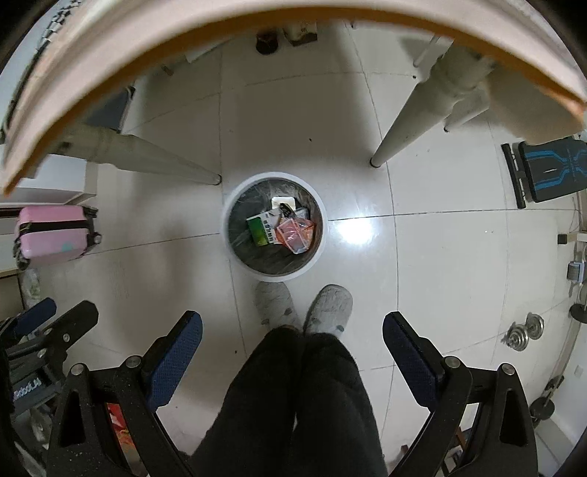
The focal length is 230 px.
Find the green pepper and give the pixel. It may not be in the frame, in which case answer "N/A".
N/A
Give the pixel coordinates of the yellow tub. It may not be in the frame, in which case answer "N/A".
N/A
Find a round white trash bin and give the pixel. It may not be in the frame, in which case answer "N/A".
(227, 245)
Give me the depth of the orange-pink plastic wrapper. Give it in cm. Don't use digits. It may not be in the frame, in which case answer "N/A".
Fifty-nine centimetres
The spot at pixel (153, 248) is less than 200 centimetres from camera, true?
Yes
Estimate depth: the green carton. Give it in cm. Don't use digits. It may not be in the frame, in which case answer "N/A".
Sixty-two centimetres
